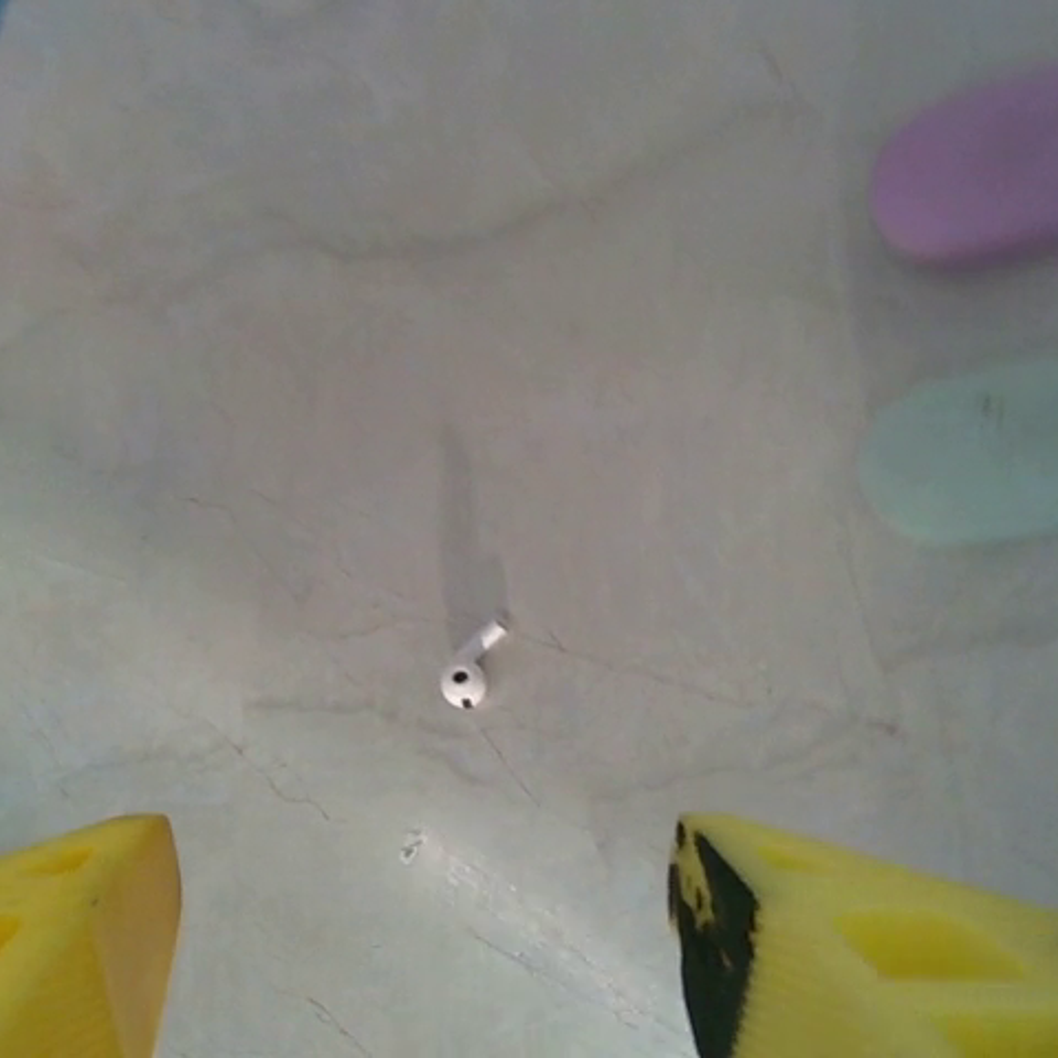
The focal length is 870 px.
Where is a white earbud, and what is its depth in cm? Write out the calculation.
Position in the image: (466, 682)
Opposite edges: (456, 707), (487, 622)
Apparent size = √((487 - 456)² + (707 - 622)²) = 90 px
Actual size ≈ 3.0 cm
Distance from the camera = focal length · actual size / apparent size = 870 · 3.0 / 90 = 29.0 cm
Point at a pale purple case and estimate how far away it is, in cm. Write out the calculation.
Position in the image: (1008, 166)
Opposite edges: (985, 86), (1026, 251)
Apparent size = √((1026 - 985)² + (251 - 86)²) = 170 px
Actual size ≈ 4.2 cm
Distance from the camera = focal length · actual size / apparent size = 870 · 4.2 / 170 = 21.5 cm
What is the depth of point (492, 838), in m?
0.285
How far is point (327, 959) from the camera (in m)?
0.316
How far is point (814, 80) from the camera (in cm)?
25.8
